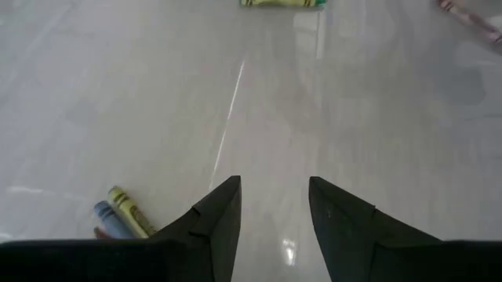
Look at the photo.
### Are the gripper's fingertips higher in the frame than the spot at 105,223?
yes

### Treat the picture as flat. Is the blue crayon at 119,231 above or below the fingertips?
below

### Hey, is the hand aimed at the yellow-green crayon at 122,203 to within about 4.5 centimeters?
no

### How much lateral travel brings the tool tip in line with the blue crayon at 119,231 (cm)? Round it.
left: 9 centimeters

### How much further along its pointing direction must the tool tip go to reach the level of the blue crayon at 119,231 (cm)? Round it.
3 centimeters

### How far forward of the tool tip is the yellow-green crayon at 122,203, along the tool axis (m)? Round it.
0.04 meters

